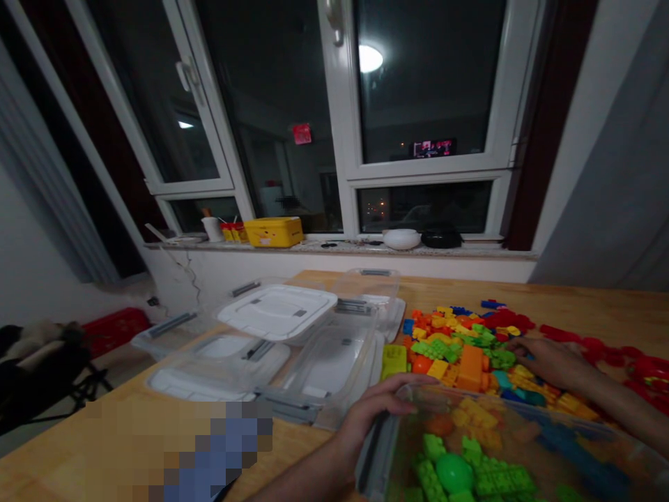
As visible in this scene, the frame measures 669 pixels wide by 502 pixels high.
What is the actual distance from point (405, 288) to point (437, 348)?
0.360m

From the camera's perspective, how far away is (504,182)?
27.97 inches

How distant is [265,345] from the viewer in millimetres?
373

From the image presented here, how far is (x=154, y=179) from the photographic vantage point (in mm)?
1325

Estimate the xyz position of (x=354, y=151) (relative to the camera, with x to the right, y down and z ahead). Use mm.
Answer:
(82, -513, 862)

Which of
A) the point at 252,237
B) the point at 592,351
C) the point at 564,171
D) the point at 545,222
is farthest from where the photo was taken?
the point at 252,237

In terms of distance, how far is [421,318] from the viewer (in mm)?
534

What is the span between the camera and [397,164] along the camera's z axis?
2.672 ft

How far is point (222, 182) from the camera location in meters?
1.158

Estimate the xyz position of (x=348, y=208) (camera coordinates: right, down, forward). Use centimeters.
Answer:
(6.6, -24.8, 97.4)

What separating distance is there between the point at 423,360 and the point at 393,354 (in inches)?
2.33

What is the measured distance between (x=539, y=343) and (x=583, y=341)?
19.0 cm

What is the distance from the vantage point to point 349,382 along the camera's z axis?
39.3 centimetres

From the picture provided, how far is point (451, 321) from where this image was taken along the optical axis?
18.92 inches

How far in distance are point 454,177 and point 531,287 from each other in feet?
1.900

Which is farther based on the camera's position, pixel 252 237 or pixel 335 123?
pixel 252 237

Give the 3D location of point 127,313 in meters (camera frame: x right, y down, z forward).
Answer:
(-1.469, 0.599, 1.755)

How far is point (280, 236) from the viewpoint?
3.256ft

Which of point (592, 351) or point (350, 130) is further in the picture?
point (350, 130)

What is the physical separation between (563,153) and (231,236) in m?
1.323

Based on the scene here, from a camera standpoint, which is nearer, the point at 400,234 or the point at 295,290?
the point at 295,290

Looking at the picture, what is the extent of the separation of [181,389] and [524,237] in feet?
3.252

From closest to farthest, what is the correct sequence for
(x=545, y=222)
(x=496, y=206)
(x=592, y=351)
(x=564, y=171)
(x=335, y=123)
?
1. (x=592, y=351)
2. (x=564, y=171)
3. (x=545, y=222)
4. (x=496, y=206)
5. (x=335, y=123)
